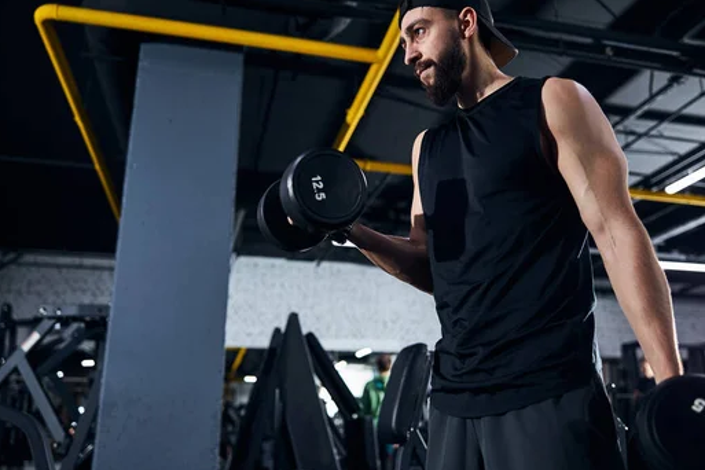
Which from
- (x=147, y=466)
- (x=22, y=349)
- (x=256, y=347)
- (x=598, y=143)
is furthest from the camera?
(x=256, y=347)

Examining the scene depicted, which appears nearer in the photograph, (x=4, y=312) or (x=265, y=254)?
(x=4, y=312)

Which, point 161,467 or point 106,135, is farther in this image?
point 106,135

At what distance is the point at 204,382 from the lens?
313 centimetres

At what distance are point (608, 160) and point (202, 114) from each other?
2.96m

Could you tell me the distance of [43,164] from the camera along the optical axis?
6.89 metres

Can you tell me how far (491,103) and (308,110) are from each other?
16.5 feet

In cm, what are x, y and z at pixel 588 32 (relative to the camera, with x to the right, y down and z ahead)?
(157, -135, 418)

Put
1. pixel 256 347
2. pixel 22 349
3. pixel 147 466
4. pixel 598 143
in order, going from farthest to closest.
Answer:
1. pixel 256 347
2. pixel 22 349
3. pixel 147 466
4. pixel 598 143

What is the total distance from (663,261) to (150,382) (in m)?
7.11

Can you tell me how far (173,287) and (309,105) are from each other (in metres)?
3.08

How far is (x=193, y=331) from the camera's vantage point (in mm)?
3179

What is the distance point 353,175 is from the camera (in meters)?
1.21

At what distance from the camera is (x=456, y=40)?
3.73 ft

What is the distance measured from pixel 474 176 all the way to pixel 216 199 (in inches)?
100

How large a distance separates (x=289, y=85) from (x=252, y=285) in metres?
4.19

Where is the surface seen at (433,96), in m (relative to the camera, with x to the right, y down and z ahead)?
(0.15, -0.26, 1.17)

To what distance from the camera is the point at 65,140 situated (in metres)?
6.51

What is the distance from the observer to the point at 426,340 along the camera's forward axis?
9.37 m

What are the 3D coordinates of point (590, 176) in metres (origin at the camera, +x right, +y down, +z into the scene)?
(0.35, -0.09, 0.92)

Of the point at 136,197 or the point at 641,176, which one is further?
the point at 641,176

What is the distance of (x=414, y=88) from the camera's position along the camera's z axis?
5.53 m

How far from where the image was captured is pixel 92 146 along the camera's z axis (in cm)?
473
